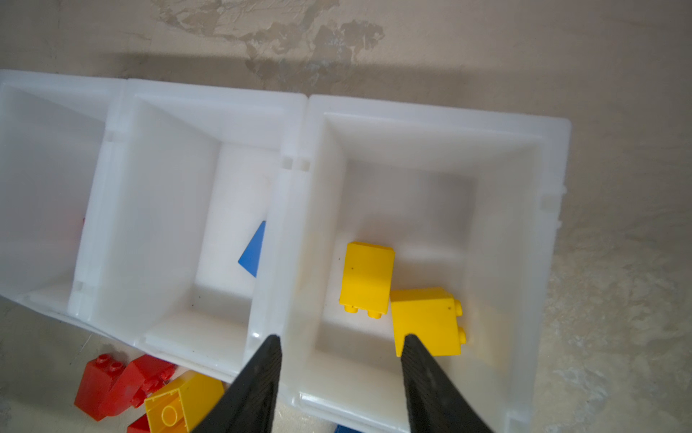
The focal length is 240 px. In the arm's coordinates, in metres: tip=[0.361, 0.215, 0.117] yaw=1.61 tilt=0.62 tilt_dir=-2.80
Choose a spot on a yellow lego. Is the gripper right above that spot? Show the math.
Yellow lego: at (368, 262)
Where the gripper would land: (361, 308)
Offset right in the picture ≈ 0.006 m
Offset up in the picture ≈ 0.028 m
Picture right, in the arm's axes = (cos(yaw), sin(yaw)) = (cos(1.61), sin(1.61)) = (-0.039, 0.999)
Picture up, in the arm's axes = (-sin(yaw), cos(yaw)) = (-0.999, -0.039)
Move = offset right × picture right + offset up × picture up = 0.006 × (-0.039, 0.999) + 0.028 × (-0.999, -0.039) = (-0.028, 0.005) m
Goal = tip + move = (0.361, 0.215) + (-0.028, 0.005) = (0.333, 0.220) m
Length of the move = √((-0.028)² + 0.005²) = 0.028 m
Lined up (within 0.02 m)? 0.028 ≥ 0.02, so no
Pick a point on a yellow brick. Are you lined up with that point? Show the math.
Yellow brick: at (181, 403)
Where the gripper would land: (361, 308)
Offset right in the picture ≈ -0.129 m
Offset up in the picture ≈ -0.066 m
Picture right, in the arm's axes = (cos(yaw), sin(yaw)) = (cos(1.61), sin(1.61)) = (-0.039, 0.999)
Picture up, in the arm's axes = (-sin(yaw), cos(yaw)) = (-0.999, -0.039)
Move = offset right × picture right + offset up × picture up = -0.129 × (-0.039, 0.999) + (-0.066) × (-0.999, -0.039) = (0.071, -0.126) m
Goal = tip + move = (0.361, 0.215) + (0.071, -0.126) = (0.432, 0.089) m
Length of the move = √(0.071² + (-0.126)²) = 0.145 m
Lined up (within 0.02 m)? 0.145 ≥ 0.02, so no
